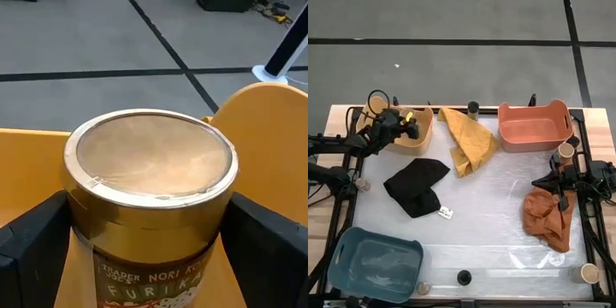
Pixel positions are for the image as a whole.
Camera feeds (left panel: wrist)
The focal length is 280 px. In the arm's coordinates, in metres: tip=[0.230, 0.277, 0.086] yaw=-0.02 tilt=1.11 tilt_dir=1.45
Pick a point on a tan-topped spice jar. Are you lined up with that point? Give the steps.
Tan-topped spice jar: pixel (146, 201)
Going straight down, the gripper lands at: (146, 205)
Offset right in the picture ≈ -0.008 m
Offset up in the picture ≈ -0.016 m
Picture right, in the arm's axes = (cos(yaw), sin(yaw)) = (cos(-0.02), sin(-0.02)) = (1.000, -0.020)
Picture up, in the arm's axes = (-sin(yaw), cos(yaw)) = (0.020, 1.000)
Move = offset right × picture right + offset up × picture up = -0.008 × (1.000, -0.020) + (-0.016) × (0.020, 1.000) = (-0.008, -0.016) m
New position = tip + move = (0.230, 0.277) + (-0.008, -0.016) = (0.222, 0.261) m
Length of the move = √((-0.008)² + (-0.016)²) = 0.018 m
Lined up (within 0.02 m)? 0.018 < 0.02, so yes
